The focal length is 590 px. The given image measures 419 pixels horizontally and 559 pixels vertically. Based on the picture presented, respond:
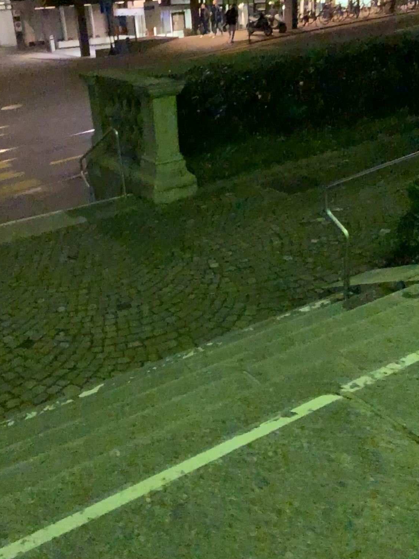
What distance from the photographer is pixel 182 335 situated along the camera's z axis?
14.3ft

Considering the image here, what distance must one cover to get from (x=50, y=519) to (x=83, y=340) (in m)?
2.58

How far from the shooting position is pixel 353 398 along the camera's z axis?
228cm

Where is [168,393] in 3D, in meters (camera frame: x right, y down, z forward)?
(-0.21, 0.59, 3.07)

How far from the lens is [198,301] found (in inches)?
190

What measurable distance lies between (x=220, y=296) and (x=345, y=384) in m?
2.50

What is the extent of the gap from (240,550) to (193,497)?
0.25 meters

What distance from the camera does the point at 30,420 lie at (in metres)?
3.25

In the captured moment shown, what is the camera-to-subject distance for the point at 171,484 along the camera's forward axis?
1.93 m

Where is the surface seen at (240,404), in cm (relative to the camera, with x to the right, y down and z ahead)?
(13, 54, 257)

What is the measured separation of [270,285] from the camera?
492cm

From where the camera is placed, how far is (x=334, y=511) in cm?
178

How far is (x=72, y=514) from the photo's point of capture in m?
1.84

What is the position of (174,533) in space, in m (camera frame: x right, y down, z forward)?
(-0.10, 0.74, 1.73)

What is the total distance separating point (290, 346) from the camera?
3266mm
